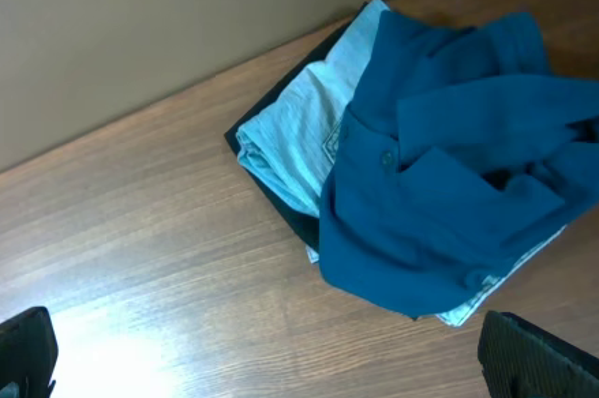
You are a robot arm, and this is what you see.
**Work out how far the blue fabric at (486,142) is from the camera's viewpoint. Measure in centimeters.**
About 32.3 centimeters from the camera.

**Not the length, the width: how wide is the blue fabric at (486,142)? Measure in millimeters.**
Around 203 millimeters across.

